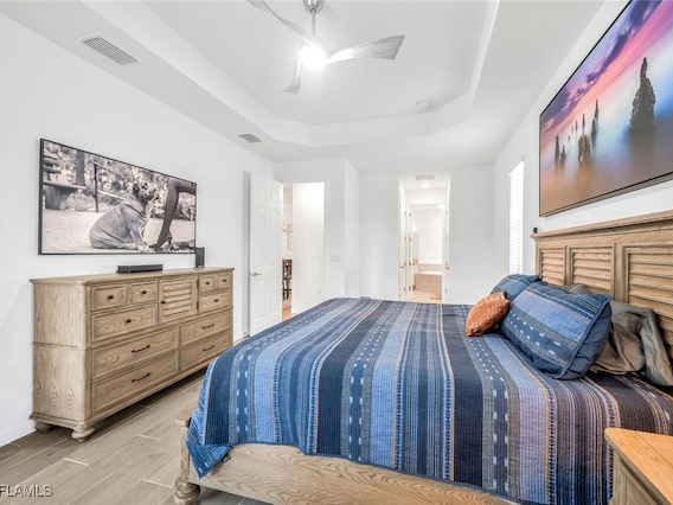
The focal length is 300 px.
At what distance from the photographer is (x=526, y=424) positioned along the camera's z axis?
1.03m

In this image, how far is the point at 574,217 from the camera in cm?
197

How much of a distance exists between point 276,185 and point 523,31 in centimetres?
349

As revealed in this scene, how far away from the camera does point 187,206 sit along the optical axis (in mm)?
3256

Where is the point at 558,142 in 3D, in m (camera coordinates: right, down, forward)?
(1.62, -0.80, 2.08)

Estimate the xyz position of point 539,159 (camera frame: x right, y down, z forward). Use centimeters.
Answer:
(173, -79, 244)

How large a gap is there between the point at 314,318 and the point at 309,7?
2.15m

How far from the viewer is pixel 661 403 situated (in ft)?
3.16

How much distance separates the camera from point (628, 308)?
124cm

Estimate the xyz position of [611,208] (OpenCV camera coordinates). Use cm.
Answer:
(150, -24, 154)

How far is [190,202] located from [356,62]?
221 cm

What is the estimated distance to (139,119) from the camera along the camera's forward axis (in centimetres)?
274

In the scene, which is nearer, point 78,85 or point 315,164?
point 78,85

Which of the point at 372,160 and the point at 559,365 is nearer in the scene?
the point at 559,365

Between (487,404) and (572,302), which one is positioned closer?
(487,404)

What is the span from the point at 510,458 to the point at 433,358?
1.45ft

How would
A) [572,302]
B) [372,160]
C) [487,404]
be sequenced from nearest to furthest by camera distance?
[487,404], [572,302], [372,160]

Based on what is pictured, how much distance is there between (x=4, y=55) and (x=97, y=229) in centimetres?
115

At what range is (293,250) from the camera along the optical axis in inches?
232

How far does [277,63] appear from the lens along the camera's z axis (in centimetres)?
273

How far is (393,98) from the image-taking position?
3.30 meters

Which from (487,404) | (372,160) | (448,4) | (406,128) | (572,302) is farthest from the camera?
(372,160)

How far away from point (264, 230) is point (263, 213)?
0.24 meters
